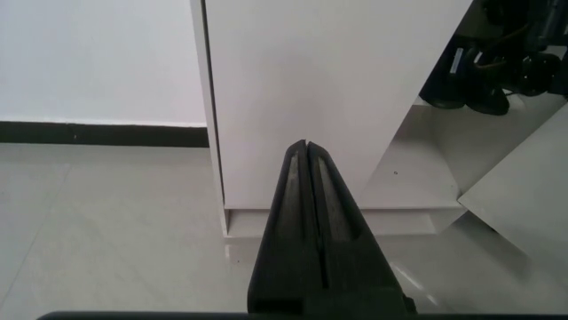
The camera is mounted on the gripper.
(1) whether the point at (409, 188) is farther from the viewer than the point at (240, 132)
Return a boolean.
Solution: True
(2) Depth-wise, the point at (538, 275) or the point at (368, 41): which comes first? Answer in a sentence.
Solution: The point at (368, 41) is in front.
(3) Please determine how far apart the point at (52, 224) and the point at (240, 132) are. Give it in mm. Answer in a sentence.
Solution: That's roughly 407 millimetres.
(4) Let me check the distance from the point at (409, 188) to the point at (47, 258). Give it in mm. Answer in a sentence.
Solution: They're about 581 millimetres apart.
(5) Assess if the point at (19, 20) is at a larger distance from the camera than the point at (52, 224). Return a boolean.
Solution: False
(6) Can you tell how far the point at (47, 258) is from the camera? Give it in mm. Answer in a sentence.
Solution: Its depth is about 445 millimetres.
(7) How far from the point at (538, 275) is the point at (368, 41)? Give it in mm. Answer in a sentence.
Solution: The distance is about 586 millimetres.
